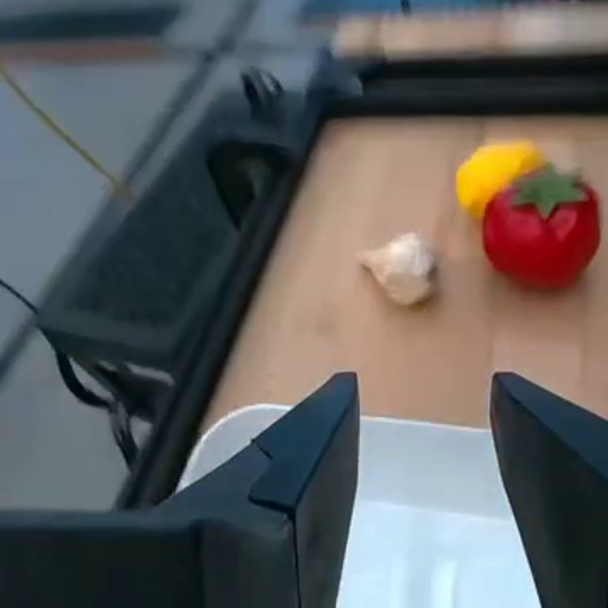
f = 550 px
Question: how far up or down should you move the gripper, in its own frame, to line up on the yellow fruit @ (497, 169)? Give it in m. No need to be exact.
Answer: Up: 0.02 m

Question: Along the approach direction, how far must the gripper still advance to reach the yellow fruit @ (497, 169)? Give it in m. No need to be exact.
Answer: Roughly 0.24 m

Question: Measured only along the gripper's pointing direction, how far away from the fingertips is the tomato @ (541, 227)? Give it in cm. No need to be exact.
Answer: Roughly 20 cm

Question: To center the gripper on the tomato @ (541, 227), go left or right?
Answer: Right

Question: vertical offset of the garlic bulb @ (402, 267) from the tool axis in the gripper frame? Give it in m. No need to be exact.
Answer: Down: 0.03 m

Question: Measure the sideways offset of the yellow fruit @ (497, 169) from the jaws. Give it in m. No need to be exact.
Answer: Right: 0.06 m

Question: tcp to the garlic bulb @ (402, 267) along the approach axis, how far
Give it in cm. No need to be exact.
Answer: Roughly 22 cm

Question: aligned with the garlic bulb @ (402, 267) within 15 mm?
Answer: No

